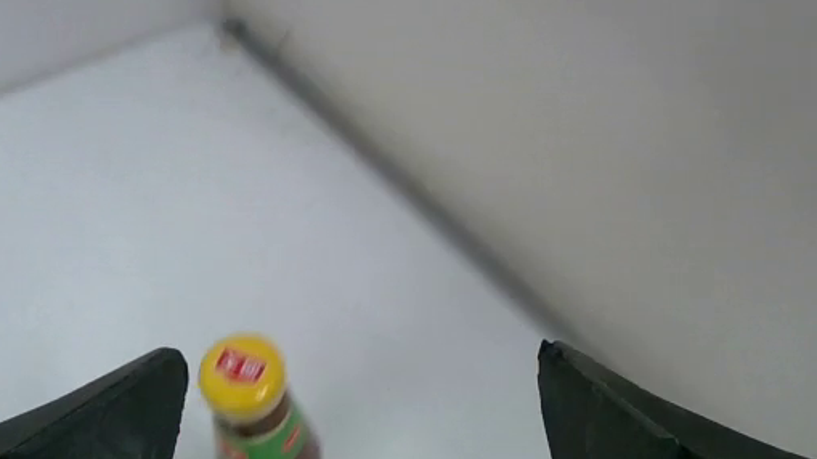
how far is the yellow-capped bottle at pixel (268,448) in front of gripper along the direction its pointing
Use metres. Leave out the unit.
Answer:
0.036
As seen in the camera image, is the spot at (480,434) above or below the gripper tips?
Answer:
below
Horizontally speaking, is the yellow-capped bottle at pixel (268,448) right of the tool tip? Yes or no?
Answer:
no
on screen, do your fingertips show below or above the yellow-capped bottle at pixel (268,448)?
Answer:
above
